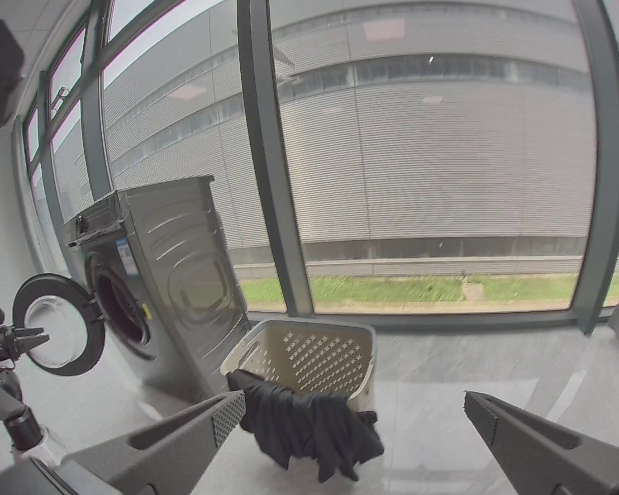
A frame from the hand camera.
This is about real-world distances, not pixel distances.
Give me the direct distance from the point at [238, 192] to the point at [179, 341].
roughly 72.8 centimeters

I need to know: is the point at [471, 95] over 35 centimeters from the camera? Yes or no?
yes

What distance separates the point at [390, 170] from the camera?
roughly 88.2 centimeters

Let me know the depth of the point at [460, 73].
roughly 65.7 centimeters

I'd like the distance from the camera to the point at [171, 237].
roughly 70.9 centimeters

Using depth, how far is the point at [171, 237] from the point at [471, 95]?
roughly 115.0 centimeters

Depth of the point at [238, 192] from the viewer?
roughly 114.3 centimeters

